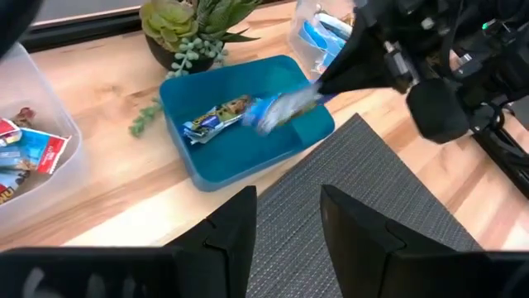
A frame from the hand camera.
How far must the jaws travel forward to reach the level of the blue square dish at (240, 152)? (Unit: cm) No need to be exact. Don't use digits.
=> Twenty-four centimetres
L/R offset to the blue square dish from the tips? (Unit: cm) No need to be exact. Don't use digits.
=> Left five centimetres
